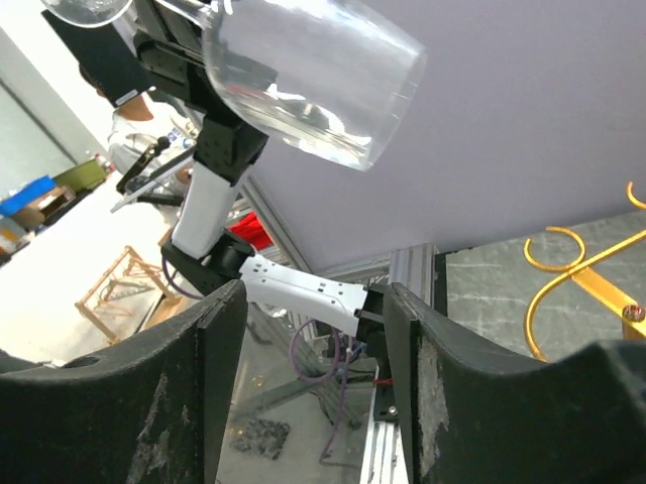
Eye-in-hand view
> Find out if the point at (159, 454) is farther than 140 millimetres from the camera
Nope
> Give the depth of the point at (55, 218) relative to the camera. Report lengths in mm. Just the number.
2364
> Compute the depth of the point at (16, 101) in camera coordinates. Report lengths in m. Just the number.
2.548
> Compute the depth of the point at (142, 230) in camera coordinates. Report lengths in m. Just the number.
2.765
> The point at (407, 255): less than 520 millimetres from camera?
Nope
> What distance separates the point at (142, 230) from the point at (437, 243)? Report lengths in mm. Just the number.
2467
